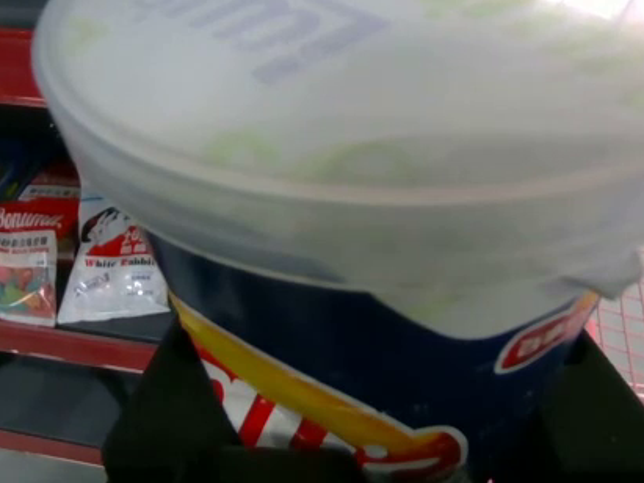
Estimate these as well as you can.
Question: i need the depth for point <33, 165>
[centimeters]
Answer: Depth: 75.4 centimeters.

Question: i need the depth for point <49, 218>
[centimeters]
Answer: Depth: 65.3 centimeters.

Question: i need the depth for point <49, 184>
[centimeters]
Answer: Depth: 71.3 centimeters.

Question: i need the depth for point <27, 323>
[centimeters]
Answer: Depth: 62.2 centimeters.

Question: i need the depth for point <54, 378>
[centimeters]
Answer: Depth: 98.6 centimeters.

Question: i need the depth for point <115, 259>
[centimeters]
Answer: Depth: 62.9 centimeters.

